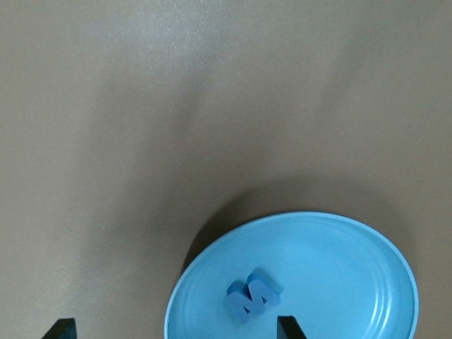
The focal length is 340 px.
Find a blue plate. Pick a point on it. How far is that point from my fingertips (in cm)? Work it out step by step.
Where the fingertips would meet: pixel (178, 321), depth ~ 16.4 cm
Blue plate: pixel (342, 278), depth ~ 27.4 cm
Forward = object depth - fingertip depth = 27.4 - 16.4 = 11.0 cm
Right of the fingertips ~ 12.6 cm
Down from the fingertips ~ 0.6 cm
Distance = sqrt(forward**2 + right**2 + down**2) = sqrt(11.0**2 + 12.6**2 + 0.6**2) = 16.7 cm
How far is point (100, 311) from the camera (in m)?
0.279
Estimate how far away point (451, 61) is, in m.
0.227
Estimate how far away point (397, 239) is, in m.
0.269
